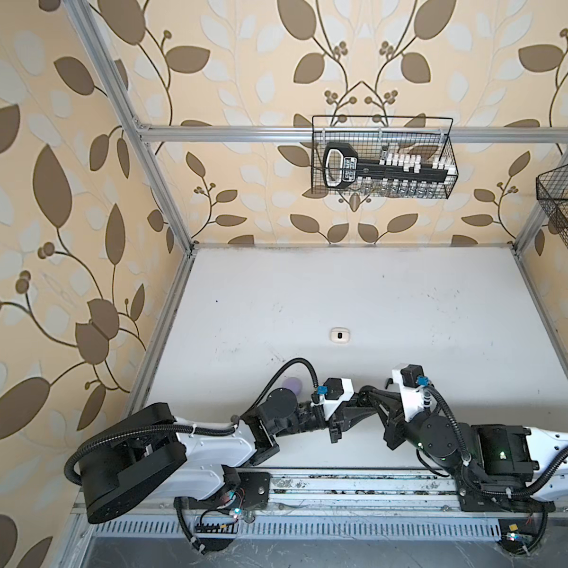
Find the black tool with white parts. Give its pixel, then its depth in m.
(342, 169), 0.857 m
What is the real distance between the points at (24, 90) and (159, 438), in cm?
65.9
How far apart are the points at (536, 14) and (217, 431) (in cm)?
103.8
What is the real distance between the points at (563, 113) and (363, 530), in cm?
110.0
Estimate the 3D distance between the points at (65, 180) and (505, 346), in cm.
113.8
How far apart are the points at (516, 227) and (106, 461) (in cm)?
125.7
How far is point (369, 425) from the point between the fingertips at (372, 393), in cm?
6.9
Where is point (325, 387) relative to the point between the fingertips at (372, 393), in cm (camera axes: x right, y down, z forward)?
-9.0, -3.2, -6.9
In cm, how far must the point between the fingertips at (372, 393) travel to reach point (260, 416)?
22.1
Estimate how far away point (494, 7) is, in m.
0.735
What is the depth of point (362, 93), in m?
0.862
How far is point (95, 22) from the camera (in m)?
0.765
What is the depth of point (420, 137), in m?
0.921
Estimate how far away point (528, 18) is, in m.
0.747
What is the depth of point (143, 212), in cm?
103.7
